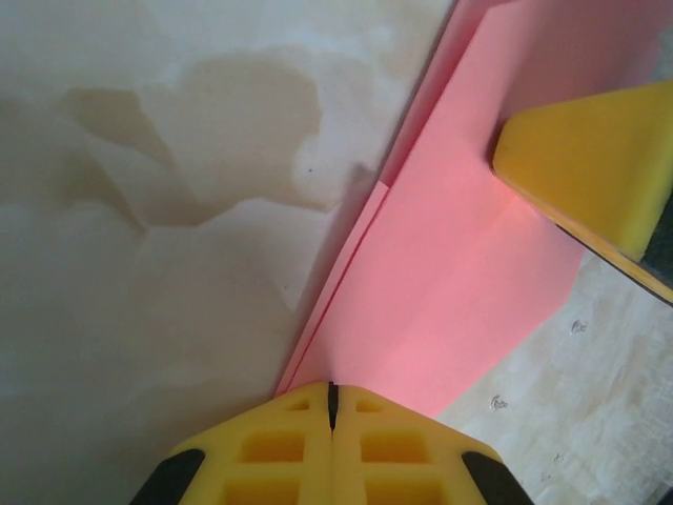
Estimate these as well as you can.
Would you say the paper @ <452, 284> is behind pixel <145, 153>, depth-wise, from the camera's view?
Yes
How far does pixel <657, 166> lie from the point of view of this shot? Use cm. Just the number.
7.6
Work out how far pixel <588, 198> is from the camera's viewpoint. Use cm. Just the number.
8.5
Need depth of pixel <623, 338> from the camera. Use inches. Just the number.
8.0
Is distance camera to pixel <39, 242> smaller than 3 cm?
No
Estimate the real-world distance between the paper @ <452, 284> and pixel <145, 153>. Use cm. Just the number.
8.2
